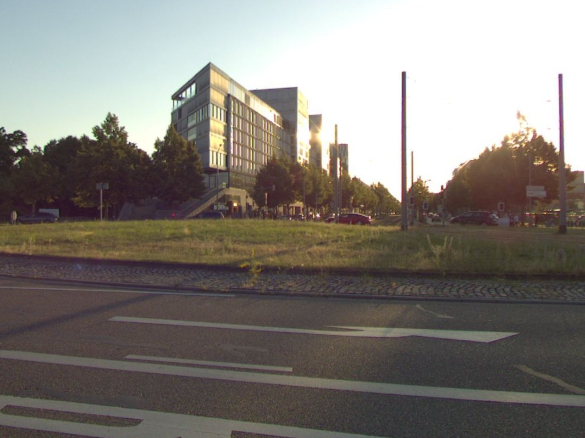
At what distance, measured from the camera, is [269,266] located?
10.8 meters

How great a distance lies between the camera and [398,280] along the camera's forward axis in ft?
33.1

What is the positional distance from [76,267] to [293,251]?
5845 mm

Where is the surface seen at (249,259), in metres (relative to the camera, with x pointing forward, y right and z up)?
(12.10, -0.95, -0.87)

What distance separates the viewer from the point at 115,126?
65.1 meters

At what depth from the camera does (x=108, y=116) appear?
6557cm

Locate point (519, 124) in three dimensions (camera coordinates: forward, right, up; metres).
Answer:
(76.80, 29.21, 12.18)

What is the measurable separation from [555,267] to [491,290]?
2.51m

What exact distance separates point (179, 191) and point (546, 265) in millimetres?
58411

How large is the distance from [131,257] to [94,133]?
5810 centimetres

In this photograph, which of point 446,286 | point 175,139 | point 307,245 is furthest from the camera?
point 175,139

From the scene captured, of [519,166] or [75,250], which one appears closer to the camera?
[75,250]

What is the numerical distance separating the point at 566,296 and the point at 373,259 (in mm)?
3883

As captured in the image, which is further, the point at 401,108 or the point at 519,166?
the point at 519,166

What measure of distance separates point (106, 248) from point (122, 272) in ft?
15.3

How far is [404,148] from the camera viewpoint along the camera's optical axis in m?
30.9

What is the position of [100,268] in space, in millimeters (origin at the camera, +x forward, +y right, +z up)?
(11073, -3997, -1011)

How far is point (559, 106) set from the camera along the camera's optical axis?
1280 inches

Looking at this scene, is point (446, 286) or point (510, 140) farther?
point (510, 140)

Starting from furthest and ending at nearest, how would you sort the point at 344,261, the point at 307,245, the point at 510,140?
the point at 510,140
the point at 307,245
the point at 344,261

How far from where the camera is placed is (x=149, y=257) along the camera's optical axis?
1218cm

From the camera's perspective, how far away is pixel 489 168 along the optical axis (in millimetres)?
77844

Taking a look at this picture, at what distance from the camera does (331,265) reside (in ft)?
36.1
